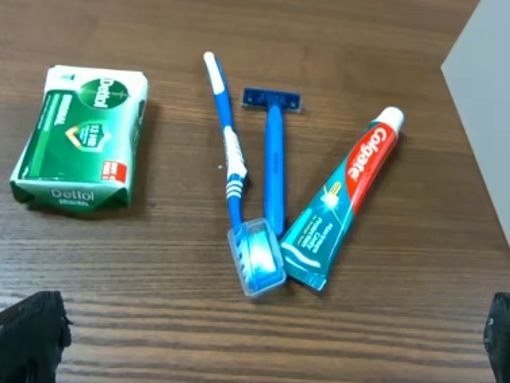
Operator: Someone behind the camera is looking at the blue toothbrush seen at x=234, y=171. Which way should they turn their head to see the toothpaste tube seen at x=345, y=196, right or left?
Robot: Right.
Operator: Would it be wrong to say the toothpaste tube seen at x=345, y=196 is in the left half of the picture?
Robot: Yes.
